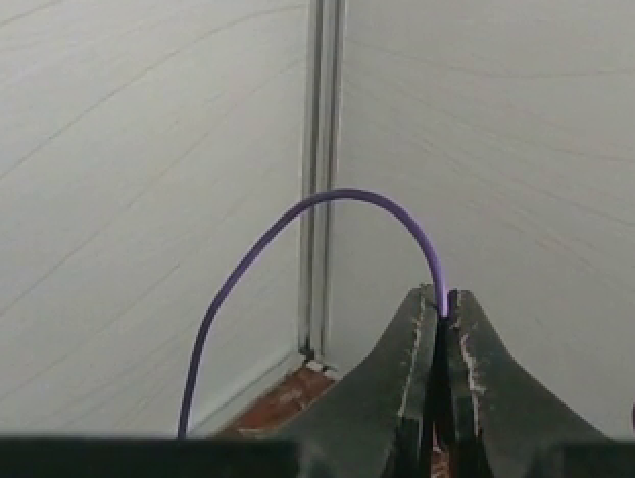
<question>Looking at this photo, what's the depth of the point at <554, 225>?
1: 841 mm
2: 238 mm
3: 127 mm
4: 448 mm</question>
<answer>1</answer>
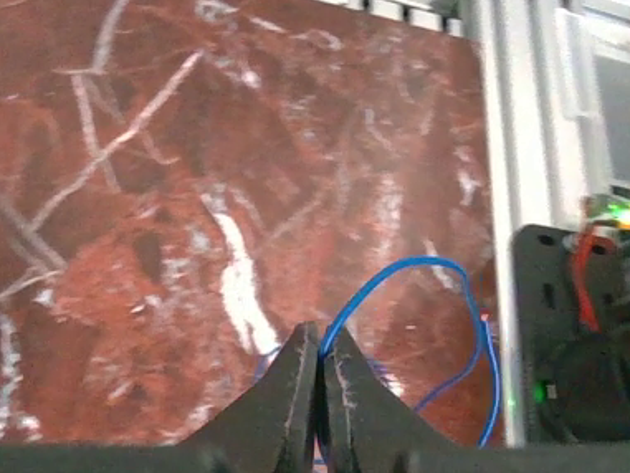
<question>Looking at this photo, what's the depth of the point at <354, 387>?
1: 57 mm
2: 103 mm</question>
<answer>2</answer>
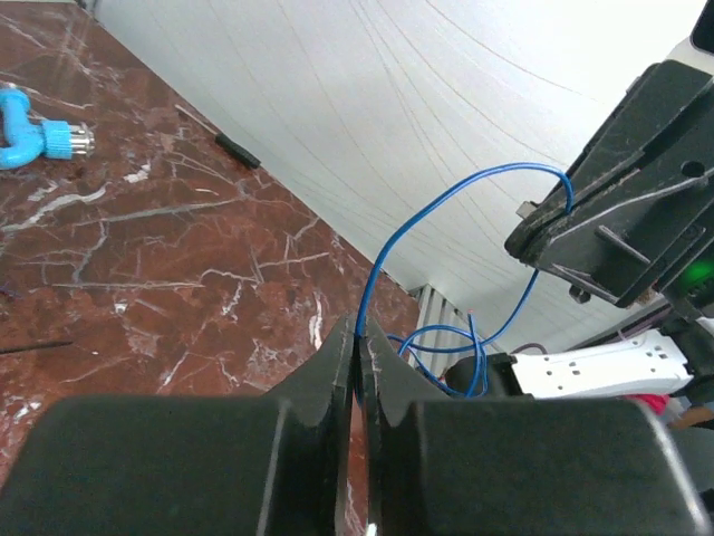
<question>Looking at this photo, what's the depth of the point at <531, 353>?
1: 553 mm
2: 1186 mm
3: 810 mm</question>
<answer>3</answer>
